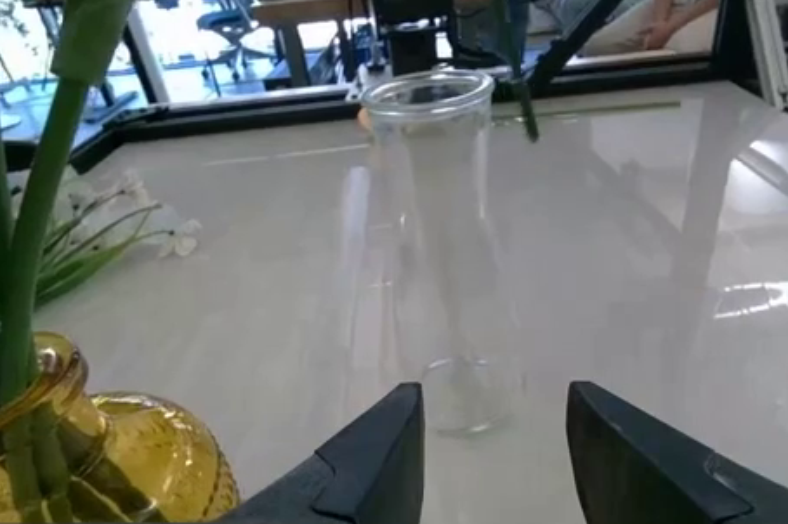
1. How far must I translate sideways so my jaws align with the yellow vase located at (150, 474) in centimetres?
left by 7.5 centimeters
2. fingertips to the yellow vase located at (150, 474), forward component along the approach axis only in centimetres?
0.8 centimeters
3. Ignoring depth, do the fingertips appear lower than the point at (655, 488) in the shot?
no
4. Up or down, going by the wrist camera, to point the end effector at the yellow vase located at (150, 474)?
down
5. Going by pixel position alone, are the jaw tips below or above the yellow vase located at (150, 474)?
above
